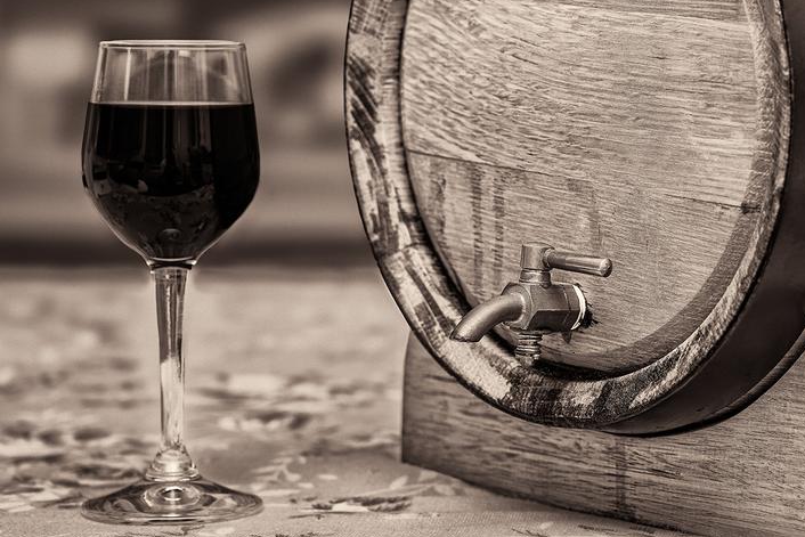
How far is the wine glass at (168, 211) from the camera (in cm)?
107.7
